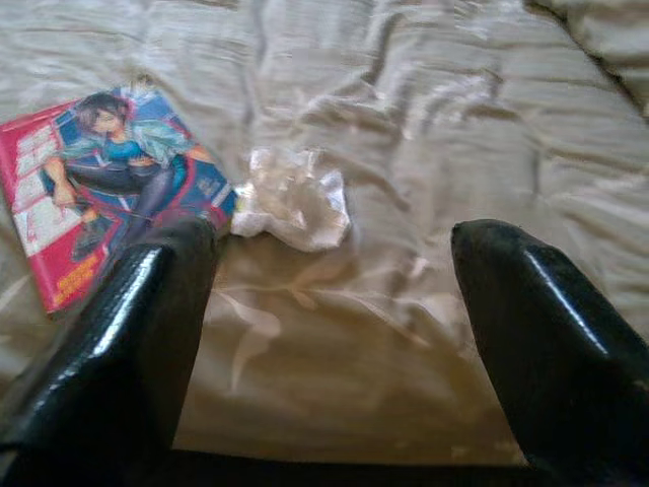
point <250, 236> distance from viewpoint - 30.1 centimetres
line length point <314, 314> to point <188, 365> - 20.0 centimetres
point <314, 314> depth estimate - 27.7 centimetres
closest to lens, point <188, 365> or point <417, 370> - point <188, 365>
